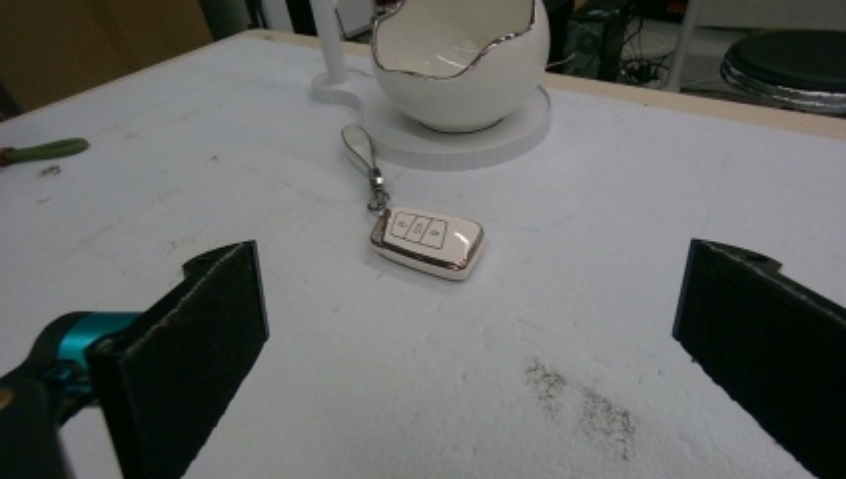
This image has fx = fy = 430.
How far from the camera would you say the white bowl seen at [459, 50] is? about 14.7 inches
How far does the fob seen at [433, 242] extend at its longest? about 2.6 inches
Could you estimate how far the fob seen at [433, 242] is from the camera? about 9.6 inches
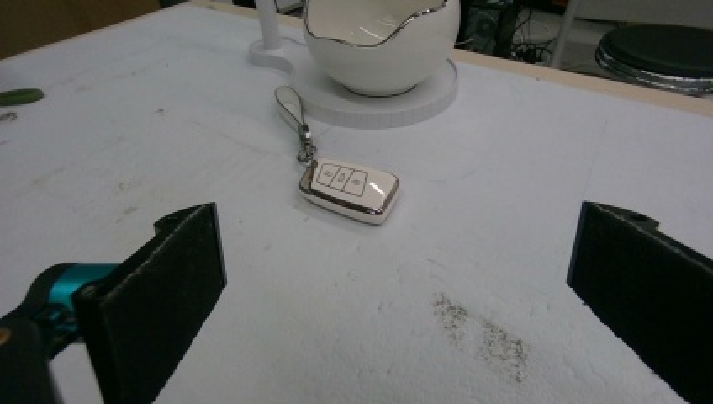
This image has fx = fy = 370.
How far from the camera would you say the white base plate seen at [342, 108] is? about 12.5 inches
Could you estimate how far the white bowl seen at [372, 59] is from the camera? about 11.0 inches
